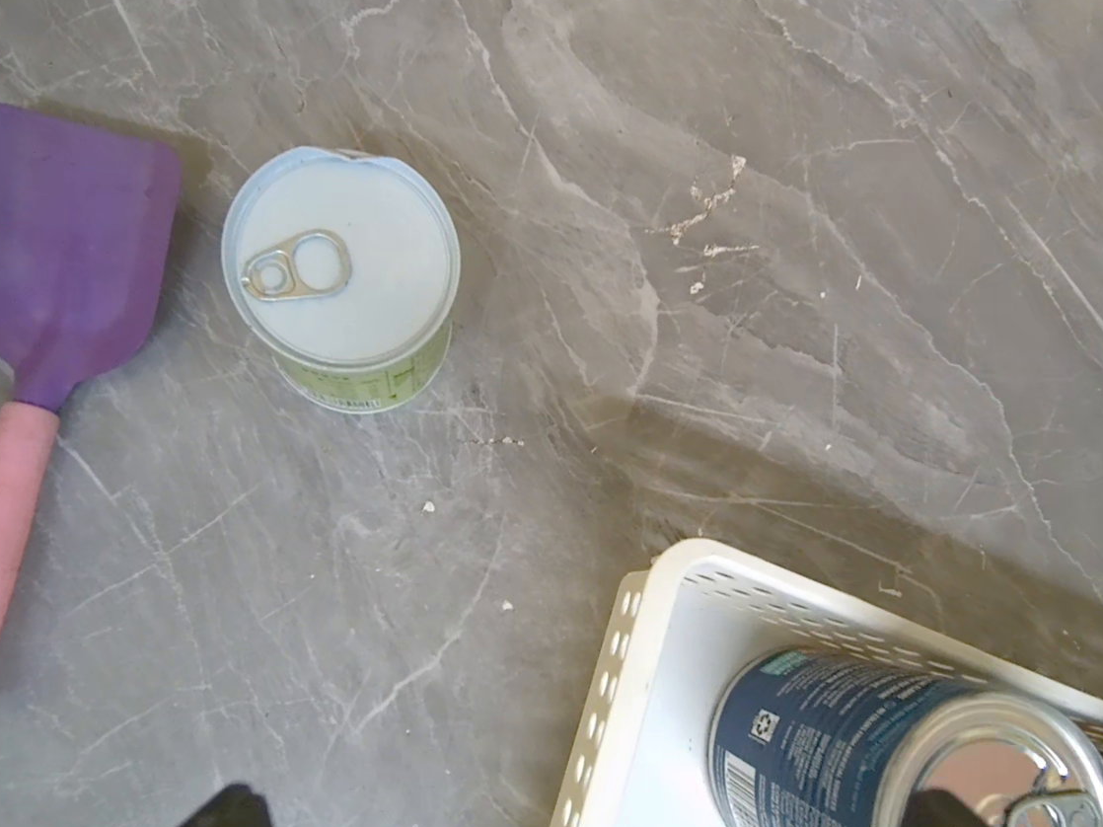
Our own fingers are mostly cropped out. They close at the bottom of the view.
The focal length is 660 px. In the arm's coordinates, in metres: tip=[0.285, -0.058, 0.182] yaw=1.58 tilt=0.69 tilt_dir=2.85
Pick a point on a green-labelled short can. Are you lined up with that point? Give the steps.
Green-labelled short can: at (340, 277)
Going straight down, the gripper lands at: (471, 667)
Error right in the picture ≈ -0.051 m
Error up in the picture ≈ 0.126 m
Picture right, in the arm's axes = (cos(yaw), sin(yaw)) = (cos(1.58), sin(1.58)) = (-0.009, 1.000)
Picture up, in the arm's axes = (-sin(yaw), cos(yaw)) = (-1.000, -0.009)
Move = error right × picture right + error up × picture up = -0.051 × (-0.009, 1.000) + 0.126 × (-1.000, -0.009) = (-0.126, -0.052) m
Target = tip + move = (0.285, -0.058) + (-0.126, -0.052) = (0.159, -0.110) m
Distance to move = √((-0.126)² + (-0.052)²) = 0.136 m
Lined up (within 0.02 m)? 0.136 ≥ 0.02, so no
